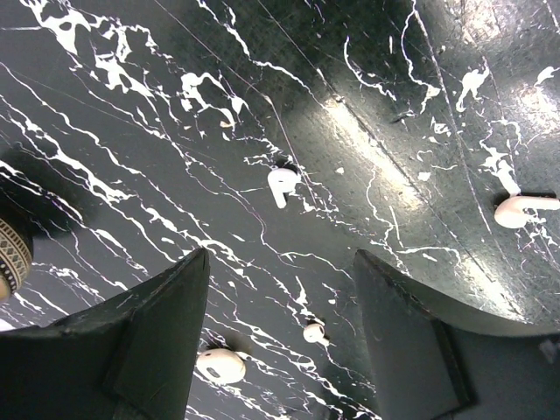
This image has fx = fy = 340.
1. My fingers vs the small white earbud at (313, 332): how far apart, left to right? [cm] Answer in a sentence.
Seen from the wrist camera, the small white earbud at (313, 332) is offset from the fingertips by 2.9 centimeters right.
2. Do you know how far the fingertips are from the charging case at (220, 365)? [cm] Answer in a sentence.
The charging case at (220, 365) is located 27.0 centimeters from the end effector's fingertips.
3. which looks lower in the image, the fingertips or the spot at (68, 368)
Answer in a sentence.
In the image, the spot at (68, 368) appears lower than the fingertips.
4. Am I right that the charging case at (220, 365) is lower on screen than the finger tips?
Yes.
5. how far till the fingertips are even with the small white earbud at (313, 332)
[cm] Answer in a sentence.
The fingertips would draw level with the small white earbud at (313, 332) after a forward move of 3.5 centimeters.
